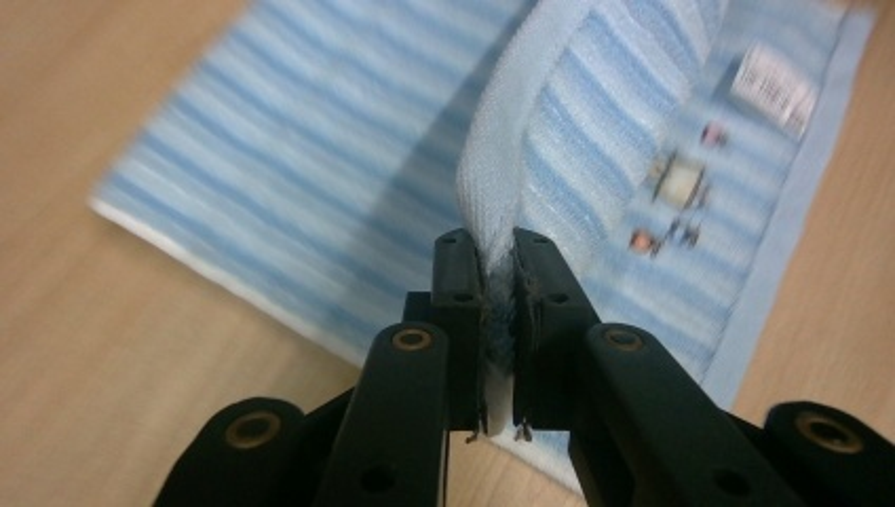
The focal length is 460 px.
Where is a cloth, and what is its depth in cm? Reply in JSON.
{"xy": [281, 178], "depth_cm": 20.0}
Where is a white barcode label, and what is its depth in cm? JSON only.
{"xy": [771, 87], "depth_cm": 21.9}
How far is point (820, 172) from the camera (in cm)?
20.8
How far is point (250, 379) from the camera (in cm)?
17.8
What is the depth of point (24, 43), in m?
0.214
